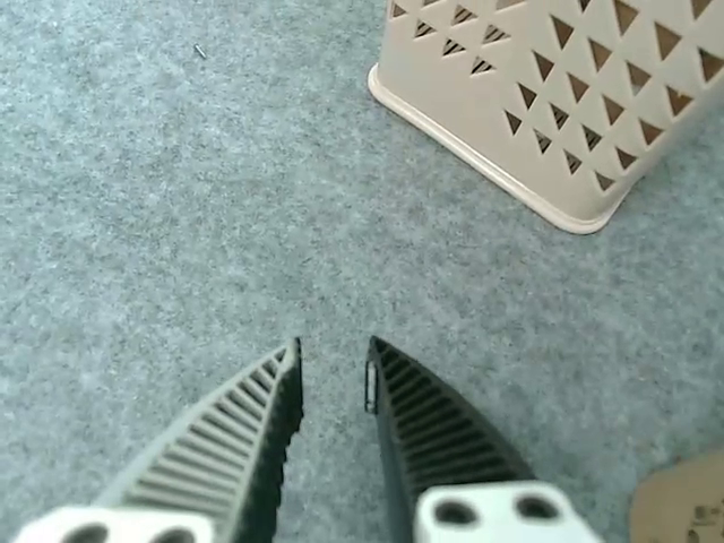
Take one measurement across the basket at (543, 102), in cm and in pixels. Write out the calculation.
Actual size ≈ 13.4 cm
Edge pixels: (402, 117), (694, 117)
Apparent size = 694 − 402 = 292 px
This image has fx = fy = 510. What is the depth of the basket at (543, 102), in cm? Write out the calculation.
Distance = focal length × actual size / apparent size = 510 × 13.4 / 292 = 23.4 cm
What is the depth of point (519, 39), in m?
0.208
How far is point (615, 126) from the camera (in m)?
0.205
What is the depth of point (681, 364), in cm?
22.6
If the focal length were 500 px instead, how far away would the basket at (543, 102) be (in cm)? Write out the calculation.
Distance = focal length × actual size / apparent size = 500 × 13.4 / 292 = 22.9 cm
